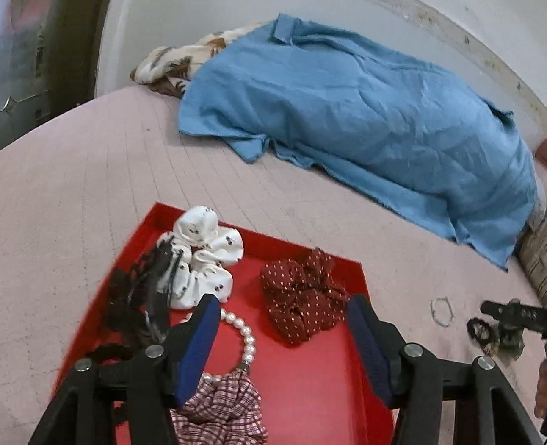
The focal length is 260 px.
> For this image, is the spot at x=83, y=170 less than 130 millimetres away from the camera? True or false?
False.
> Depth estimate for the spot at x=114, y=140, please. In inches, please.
Around 15.1 inches.
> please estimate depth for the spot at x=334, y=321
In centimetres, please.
Around 23.3 centimetres.
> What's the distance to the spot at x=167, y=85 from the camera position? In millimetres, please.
Around 559 millimetres.
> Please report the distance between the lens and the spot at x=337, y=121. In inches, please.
Around 19.3 inches.
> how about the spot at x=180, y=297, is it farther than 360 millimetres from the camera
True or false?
False.
